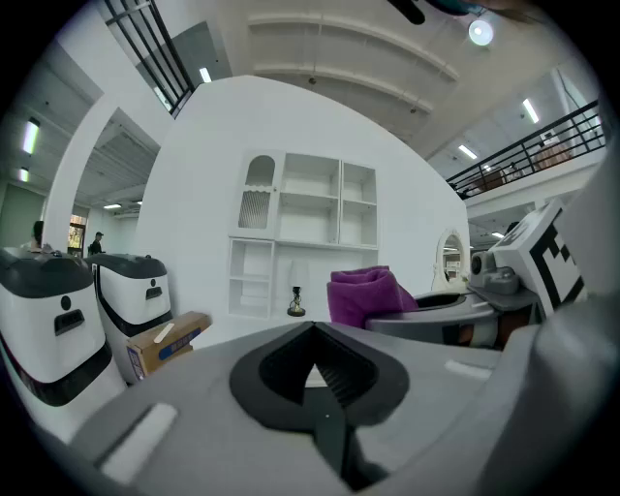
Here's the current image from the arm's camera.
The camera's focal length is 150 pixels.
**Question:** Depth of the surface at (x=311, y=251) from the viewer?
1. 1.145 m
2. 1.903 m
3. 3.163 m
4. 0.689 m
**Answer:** 1.

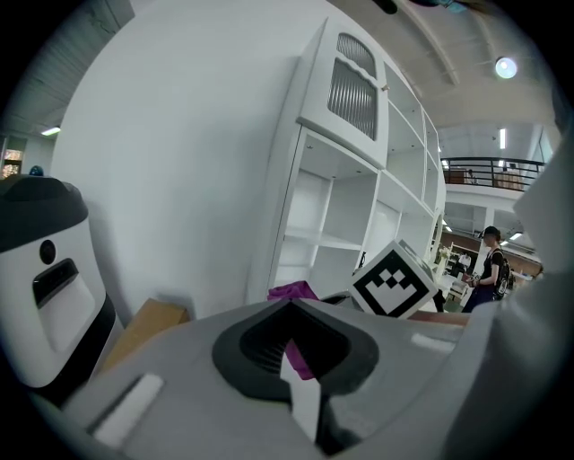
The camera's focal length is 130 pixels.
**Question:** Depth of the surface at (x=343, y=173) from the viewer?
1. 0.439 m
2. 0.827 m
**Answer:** 1.

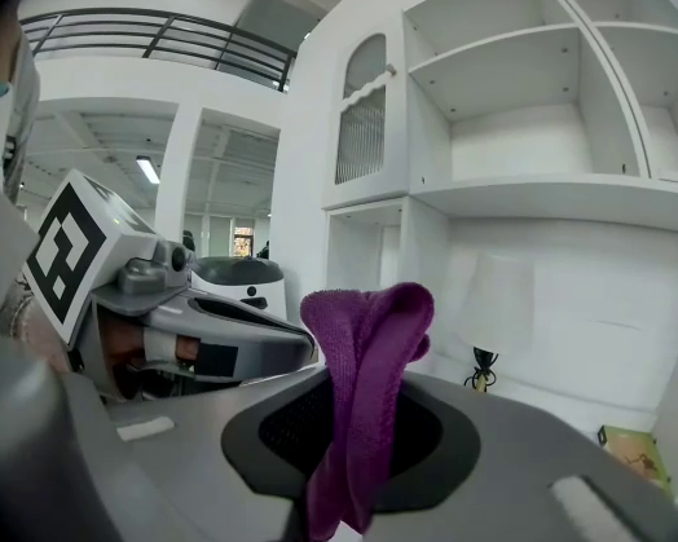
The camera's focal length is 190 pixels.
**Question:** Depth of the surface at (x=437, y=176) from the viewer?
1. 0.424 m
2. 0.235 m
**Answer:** 1.

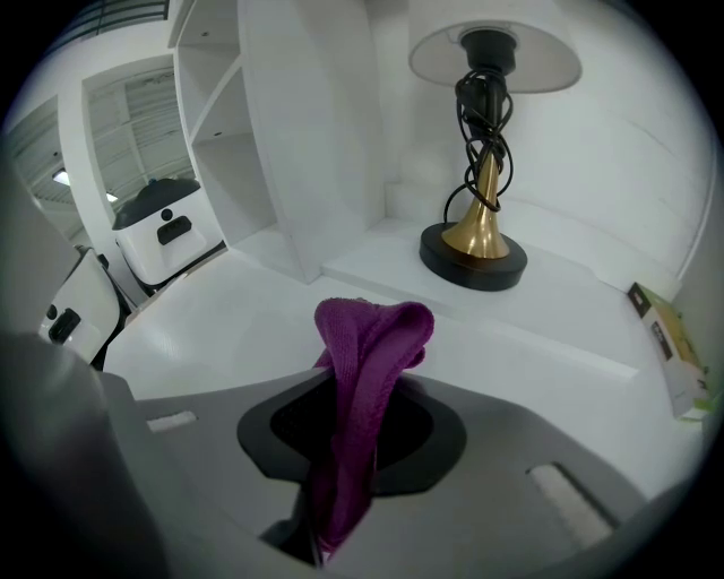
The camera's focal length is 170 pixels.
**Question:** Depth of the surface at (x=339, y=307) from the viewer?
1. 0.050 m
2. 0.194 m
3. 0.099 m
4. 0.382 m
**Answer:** 3.

